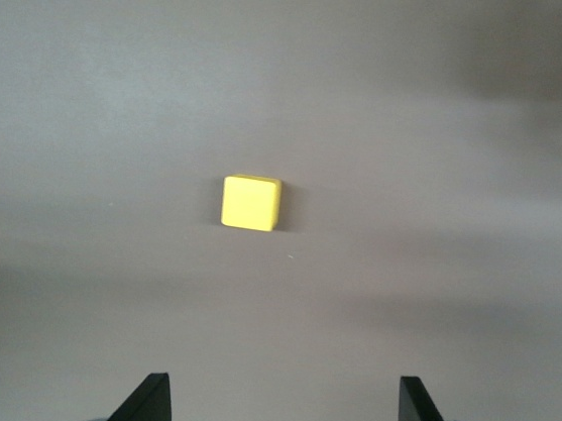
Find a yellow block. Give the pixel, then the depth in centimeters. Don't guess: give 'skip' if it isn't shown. (252, 202), 38 cm
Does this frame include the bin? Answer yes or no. no
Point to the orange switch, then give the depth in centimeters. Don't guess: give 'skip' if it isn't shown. skip
